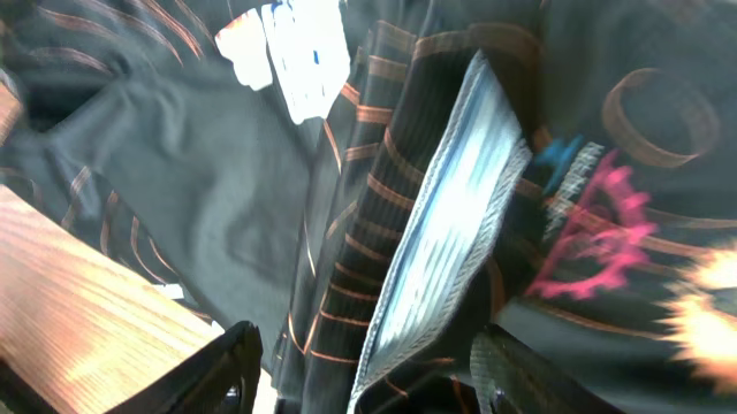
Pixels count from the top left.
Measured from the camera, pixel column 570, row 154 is 10.4 cm away.
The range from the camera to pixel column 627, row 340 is 9.7 cm.
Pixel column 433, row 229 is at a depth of 10.4 cm.
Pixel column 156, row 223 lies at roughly 19.5 cm from the camera.
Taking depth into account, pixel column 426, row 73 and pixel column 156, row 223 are 16.5 cm apart.
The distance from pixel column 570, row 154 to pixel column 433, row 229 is 4.4 cm.
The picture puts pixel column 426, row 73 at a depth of 9.6 cm.
